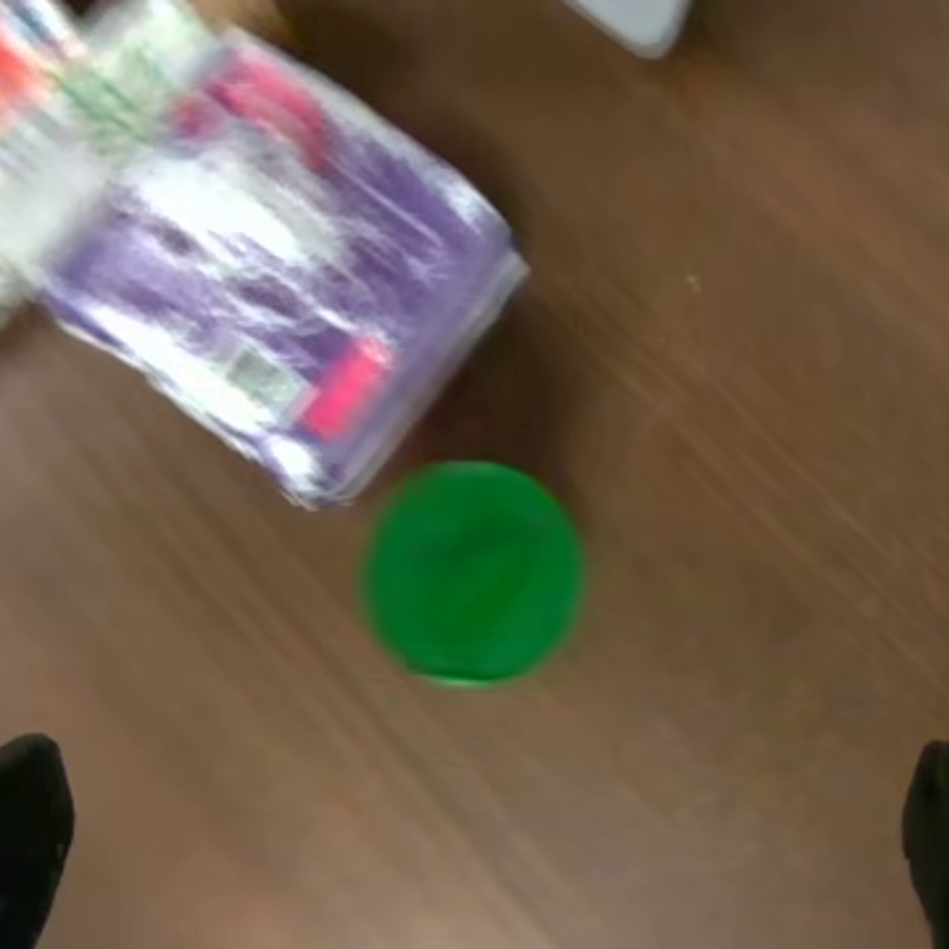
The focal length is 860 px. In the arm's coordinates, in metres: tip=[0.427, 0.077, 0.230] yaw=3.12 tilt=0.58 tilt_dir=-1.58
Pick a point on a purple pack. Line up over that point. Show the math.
Purple pack: pixel (288, 267)
Where the gripper would land: (490, 675)
Offset right in the image ≈ -0.068 m
Offset up in the image ≈ 0.131 m
Image right, in the arm's axes = (cos(yaw), sin(yaw)) = (cos(3.12), sin(3.12)) = (-1.000, 0.022)
Image up, in the arm's axes = (-sin(yaw), cos(yaw)) = (-0.022, -1.000)
Move = offset right × image right + offset up × image up = -0.068 × (-1.000, 0.022) + 0.131 × (-0.022, -1.000) = (0.065, -0.132) m
Goal = tip + move = (0.427, 0.077) + (0.065, -0.132) = (0.492, -0.055) m
Length of the move = √(0.065² + (-0.132)²) = 0.147 m
Lined up to begin with (within 0.02 m)? 0.147 ≥ 0.02, so no
